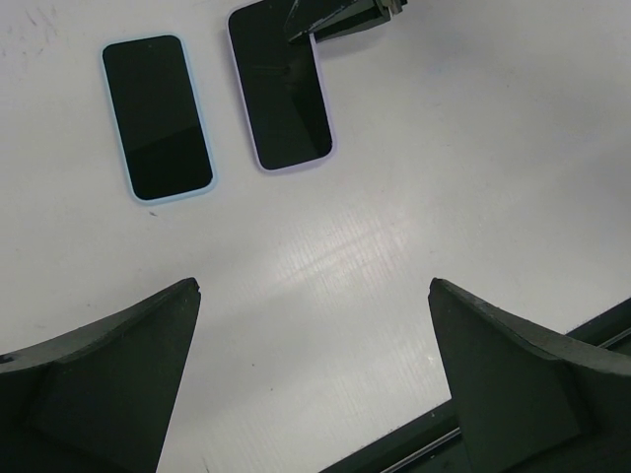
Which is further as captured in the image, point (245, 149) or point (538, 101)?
point (538, 101)

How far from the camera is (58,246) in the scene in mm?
323

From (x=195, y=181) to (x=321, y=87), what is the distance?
145mm

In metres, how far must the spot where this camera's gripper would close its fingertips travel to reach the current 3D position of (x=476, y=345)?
0.064

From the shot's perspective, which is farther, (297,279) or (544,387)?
(297,279)

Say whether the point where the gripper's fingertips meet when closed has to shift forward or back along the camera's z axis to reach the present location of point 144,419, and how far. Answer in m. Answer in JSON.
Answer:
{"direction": "back", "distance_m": 0.047}

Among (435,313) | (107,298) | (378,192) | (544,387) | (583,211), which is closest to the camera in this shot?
(544,387)

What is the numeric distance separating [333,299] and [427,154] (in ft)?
0.556

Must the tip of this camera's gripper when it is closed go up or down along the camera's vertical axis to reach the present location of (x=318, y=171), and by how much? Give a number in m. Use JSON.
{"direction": "up", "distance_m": 0.083}

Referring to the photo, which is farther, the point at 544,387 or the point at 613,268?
the point at 613,268

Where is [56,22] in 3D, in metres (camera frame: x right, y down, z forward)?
(-0.230, -0.195, 0.338)

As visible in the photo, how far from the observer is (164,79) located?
337 mm

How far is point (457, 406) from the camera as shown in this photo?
12.1 centimetres

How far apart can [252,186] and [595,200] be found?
359 mm

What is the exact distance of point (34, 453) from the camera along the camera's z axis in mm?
66

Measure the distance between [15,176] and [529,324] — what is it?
38.9cm

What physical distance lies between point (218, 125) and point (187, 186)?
0.065 metres

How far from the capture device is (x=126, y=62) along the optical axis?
0.335m

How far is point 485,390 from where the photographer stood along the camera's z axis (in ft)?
0.330

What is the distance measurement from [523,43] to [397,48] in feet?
0.466

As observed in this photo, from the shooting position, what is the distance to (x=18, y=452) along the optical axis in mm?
64

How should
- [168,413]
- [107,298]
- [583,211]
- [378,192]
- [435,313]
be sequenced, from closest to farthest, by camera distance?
[168,413]
[435,313]
[107,298]
[378,192]
[583,211]

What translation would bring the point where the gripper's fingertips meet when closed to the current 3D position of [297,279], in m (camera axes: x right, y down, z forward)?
(-0.017, 0.016, 0.202)

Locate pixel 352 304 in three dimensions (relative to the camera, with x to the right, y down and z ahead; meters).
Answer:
(0.032, 0.056, 0.357)

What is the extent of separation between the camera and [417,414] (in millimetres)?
358

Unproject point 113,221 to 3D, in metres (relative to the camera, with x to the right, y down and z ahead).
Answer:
(-0.175, -0.019, 0.331)

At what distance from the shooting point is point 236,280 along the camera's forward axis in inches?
13.51
